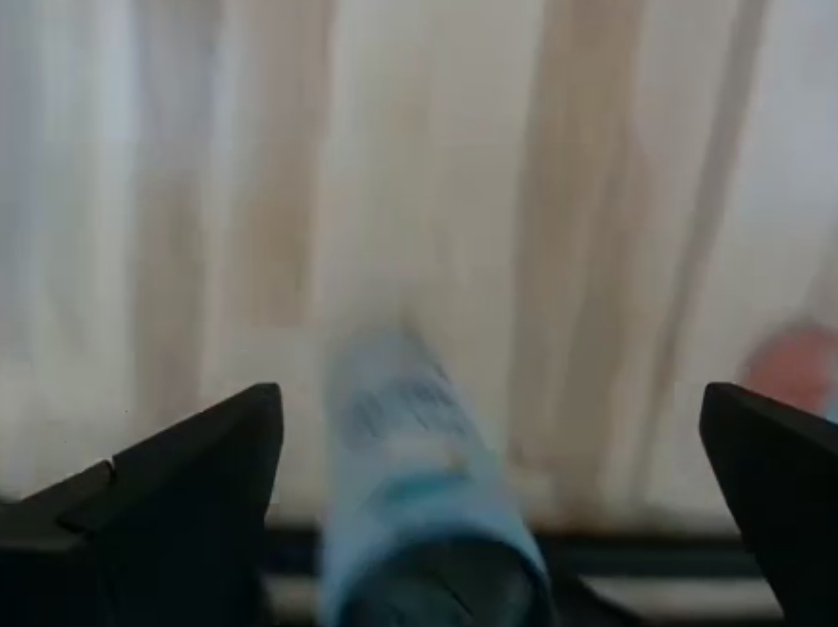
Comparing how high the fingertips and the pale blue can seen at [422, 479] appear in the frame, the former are higher.
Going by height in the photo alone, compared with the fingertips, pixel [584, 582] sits lower.
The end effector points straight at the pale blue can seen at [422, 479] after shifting 14 millimetres left and 48 millimetres down.
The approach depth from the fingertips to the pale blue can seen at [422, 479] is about 47 millimetres.
